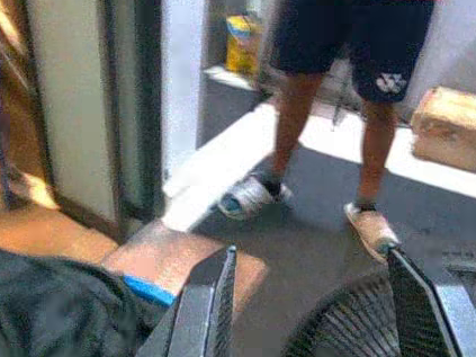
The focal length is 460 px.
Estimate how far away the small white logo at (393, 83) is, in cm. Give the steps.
Real span ≈ 7.9 cm
Edges: (376, 83), (406, 83)
Span in the image = 406 − 376 = 30 px
Distance from the camera = focal length × real span / span in the image = 460 × 7.9 / 30 = 121.1 cm
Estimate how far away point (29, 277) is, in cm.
38.9
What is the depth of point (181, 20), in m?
1.18
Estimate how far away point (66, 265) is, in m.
0.43
